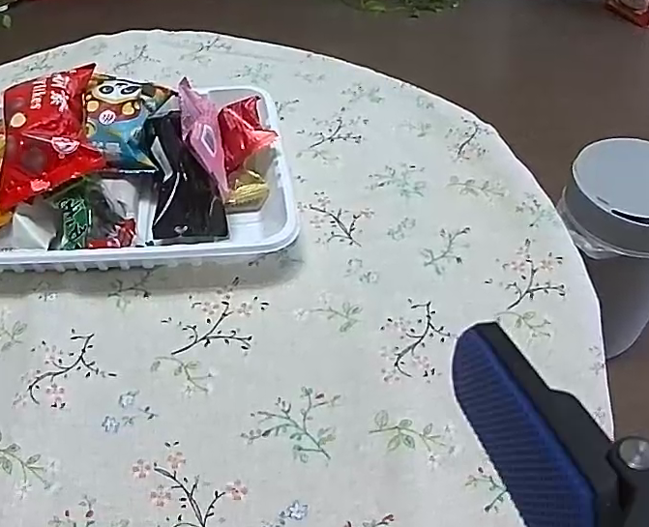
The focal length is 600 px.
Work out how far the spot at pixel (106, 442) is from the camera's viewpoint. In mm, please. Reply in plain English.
The camera sees the spot at pixel (106, 442) at a depth of 263 millimetres.

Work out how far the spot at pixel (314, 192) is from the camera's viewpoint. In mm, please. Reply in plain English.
The camera sees the spot at pixel (314, 192) at a depth of 403 millimetres.

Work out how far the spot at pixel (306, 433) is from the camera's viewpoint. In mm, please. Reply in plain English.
The camera sees the spot at pixel (306, 433) at a depth of 276 millimetres.

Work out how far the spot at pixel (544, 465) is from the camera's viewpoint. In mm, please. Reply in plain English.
The camera sees the spot at pixel (544, 465) at a depth of 86 millimetres.

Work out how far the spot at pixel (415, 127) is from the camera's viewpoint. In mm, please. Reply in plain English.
The camera sees the spot at pixel (415, 127) at a depth of 463 millimetres.

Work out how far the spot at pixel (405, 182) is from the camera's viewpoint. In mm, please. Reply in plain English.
The camera sees the spot at pixel (405, 182) at a depth of 414 millimetres.

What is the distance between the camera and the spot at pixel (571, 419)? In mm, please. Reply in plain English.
The depth of the spot at pixel (571, 419) is 88 millimetres.

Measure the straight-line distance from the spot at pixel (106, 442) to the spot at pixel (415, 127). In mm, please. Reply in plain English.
The direct distance between the spot at pixel (106, 442) and the spot at pixel (415, 127) works out to 330 millimetres.

